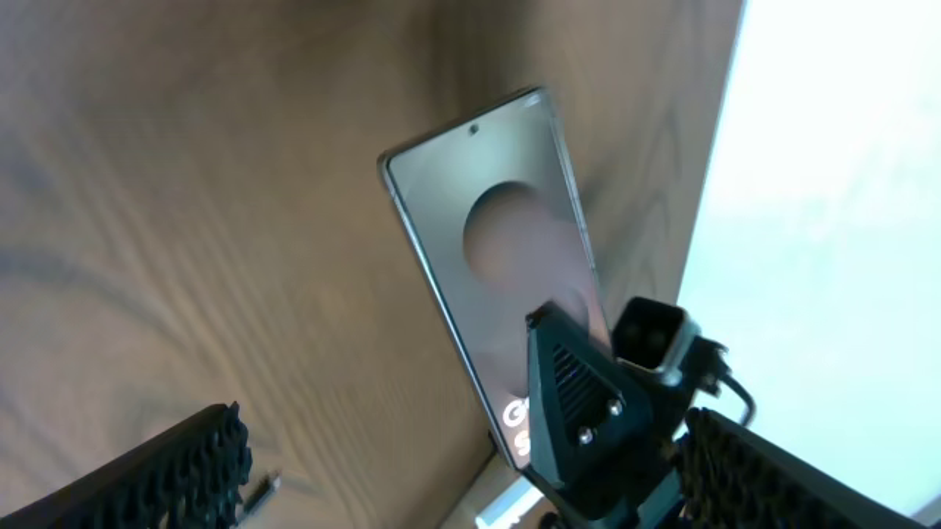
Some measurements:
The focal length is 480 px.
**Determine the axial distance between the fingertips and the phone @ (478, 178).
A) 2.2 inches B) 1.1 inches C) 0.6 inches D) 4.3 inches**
D

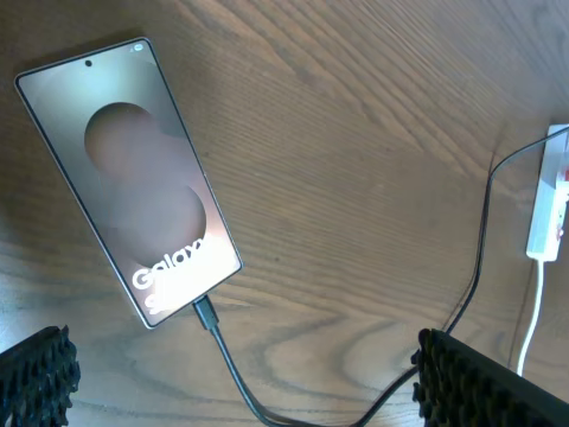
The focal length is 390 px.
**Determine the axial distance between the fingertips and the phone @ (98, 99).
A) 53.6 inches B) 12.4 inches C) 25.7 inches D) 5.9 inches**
D

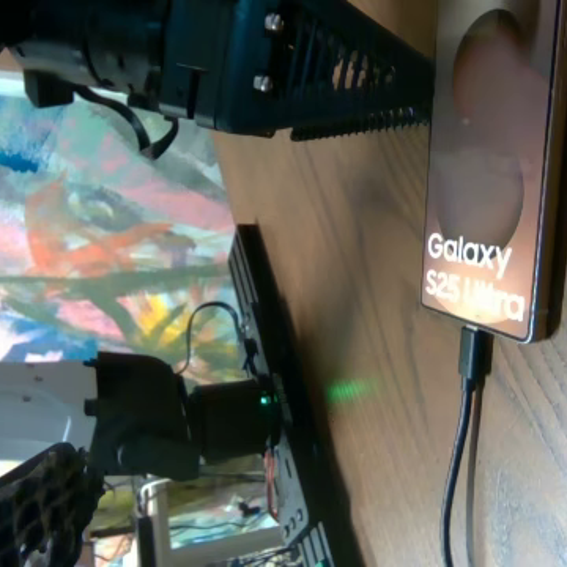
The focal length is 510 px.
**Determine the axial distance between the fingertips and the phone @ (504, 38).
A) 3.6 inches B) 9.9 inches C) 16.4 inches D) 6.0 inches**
D

